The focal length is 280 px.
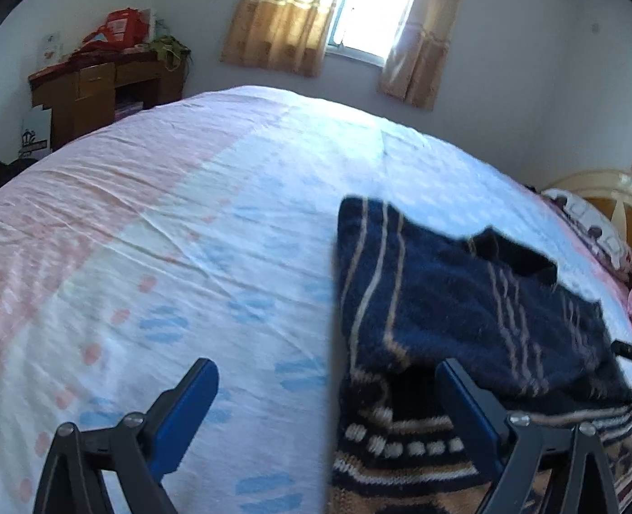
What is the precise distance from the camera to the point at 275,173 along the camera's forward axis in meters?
0.334

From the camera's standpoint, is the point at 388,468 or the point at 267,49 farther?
the point at 267,49

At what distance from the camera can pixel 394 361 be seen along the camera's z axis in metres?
0.128

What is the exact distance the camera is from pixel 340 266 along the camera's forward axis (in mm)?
203

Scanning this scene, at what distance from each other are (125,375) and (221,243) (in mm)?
123

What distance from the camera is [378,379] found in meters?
0.123

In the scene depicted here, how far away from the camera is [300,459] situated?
0.103 metres

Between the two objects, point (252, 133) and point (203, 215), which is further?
point (252, 133)

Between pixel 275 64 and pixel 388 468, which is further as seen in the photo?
pixel 275 64

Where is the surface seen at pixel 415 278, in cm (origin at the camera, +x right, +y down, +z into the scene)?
(7.2, 1.5, 19.4)

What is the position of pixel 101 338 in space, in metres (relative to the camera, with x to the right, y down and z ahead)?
(-0.122, 0.042, 0.118)

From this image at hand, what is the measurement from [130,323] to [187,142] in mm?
330

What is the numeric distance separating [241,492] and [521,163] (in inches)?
99.19

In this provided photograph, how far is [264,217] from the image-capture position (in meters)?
0.250

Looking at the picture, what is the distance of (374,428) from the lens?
0.113 m

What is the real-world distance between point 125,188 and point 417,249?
0.966 feet

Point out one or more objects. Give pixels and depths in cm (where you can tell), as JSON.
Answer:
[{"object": "navy knit sweater", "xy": [459, 310], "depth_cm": 18.0}, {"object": "wooden desk", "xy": [101, 92]}, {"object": "bed sheet", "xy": [151, 246], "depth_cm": 18.5}]

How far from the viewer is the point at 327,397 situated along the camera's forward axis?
0.133 metres
